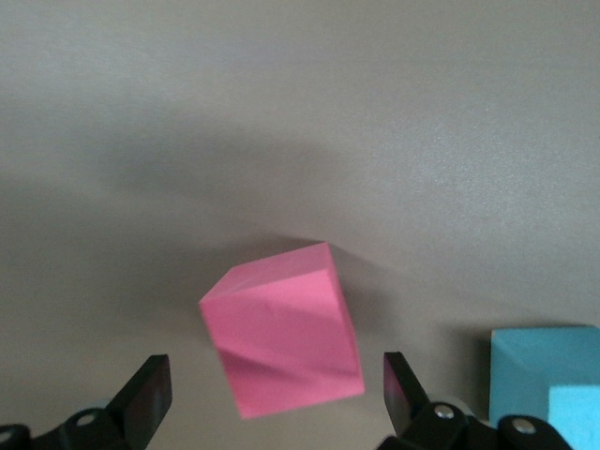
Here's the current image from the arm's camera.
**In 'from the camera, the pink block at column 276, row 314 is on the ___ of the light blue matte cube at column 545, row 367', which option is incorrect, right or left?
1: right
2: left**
1

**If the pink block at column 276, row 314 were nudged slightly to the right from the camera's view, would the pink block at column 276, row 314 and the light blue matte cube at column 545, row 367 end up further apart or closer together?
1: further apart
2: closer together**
2

